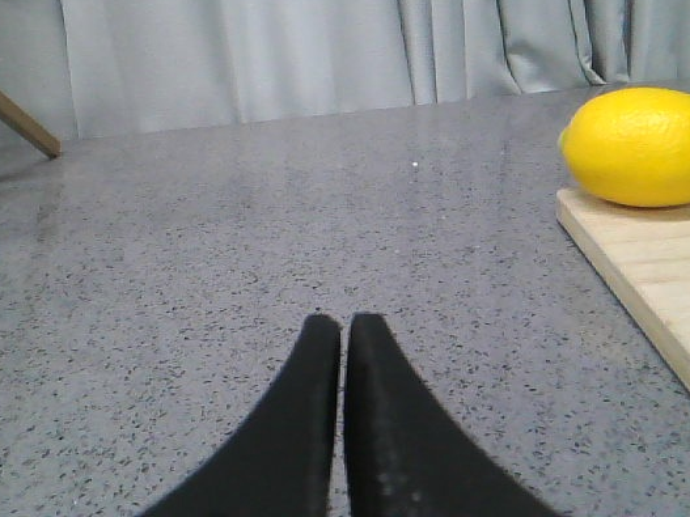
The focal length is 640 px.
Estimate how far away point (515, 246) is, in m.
0.369
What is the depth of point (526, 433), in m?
0.232
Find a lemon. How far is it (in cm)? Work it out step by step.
Location: (653, 145)
Edge pixels: (654, 88), (654, 207)
Apparent span = 207 − 88 = 119 px
Actual span ≈ 6.2 cm
Depth = focal length × actual span ÷ apparent span = 640 × 6.2 ÷ 119 = 33.3 cm
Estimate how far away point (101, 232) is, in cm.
45.9
